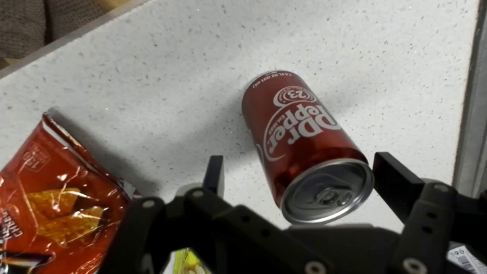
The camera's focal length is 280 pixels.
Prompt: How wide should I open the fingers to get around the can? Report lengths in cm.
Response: 5.0

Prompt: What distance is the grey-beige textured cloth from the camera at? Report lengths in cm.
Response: 26.8

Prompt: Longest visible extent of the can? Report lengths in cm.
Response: 11.1

